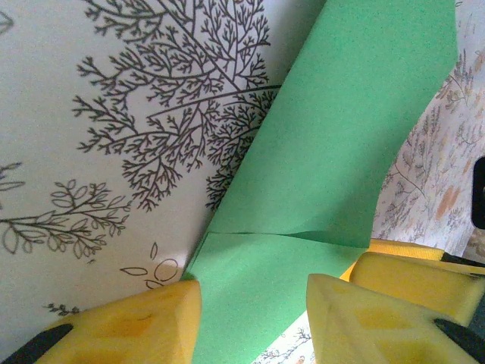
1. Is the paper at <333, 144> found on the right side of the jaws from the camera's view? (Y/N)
Y
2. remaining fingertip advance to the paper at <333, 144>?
approx. 0.033 m
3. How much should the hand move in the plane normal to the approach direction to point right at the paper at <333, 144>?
right 0.030 m, up 0.037 m
